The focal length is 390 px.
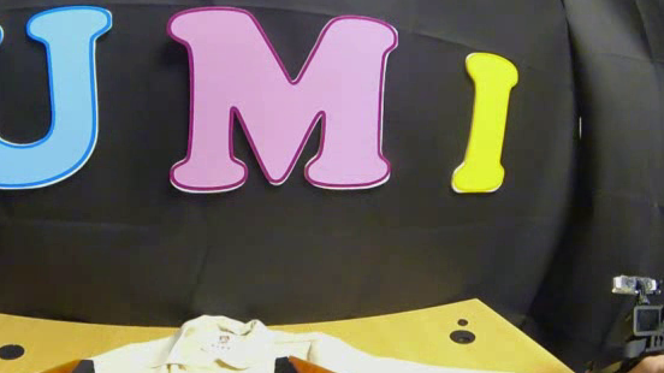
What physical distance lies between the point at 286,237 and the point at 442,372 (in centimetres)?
37.0

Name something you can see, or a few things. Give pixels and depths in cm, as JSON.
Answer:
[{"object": "wooden desk", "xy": [380, 329], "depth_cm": 68.3}]

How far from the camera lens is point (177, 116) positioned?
1.636 ft

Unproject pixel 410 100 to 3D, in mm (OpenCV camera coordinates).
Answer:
(136, -153, 609)

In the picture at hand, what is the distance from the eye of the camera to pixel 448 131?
65.0cm

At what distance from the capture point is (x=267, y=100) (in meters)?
0.53

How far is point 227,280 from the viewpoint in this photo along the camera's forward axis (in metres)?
0.61

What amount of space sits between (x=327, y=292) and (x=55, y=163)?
0.52 m

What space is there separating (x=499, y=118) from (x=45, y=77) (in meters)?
0.78

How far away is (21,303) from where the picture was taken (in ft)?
1.66

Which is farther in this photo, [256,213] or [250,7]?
[256,213]

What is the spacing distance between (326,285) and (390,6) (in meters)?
0.54

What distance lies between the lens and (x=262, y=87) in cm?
52.4

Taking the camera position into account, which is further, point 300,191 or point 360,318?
point 360,318

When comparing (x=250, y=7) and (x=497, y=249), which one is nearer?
(x=250, y=7)

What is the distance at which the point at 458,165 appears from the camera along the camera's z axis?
677mm

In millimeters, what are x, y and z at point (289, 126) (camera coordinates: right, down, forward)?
(-60, -98, 553)

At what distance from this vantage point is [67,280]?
0.52 metres
